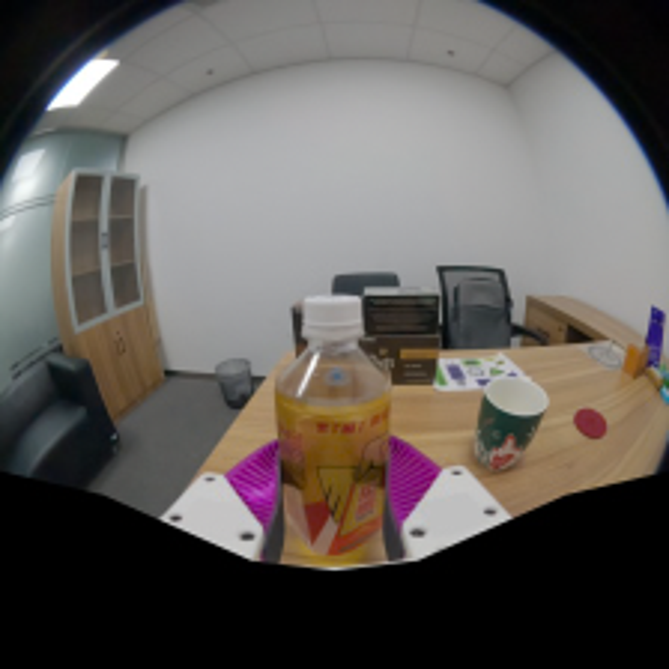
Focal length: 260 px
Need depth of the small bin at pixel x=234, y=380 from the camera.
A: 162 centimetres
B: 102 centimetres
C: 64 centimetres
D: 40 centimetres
A
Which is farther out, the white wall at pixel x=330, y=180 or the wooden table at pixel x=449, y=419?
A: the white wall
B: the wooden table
A
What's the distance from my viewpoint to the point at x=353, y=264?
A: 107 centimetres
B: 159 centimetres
B
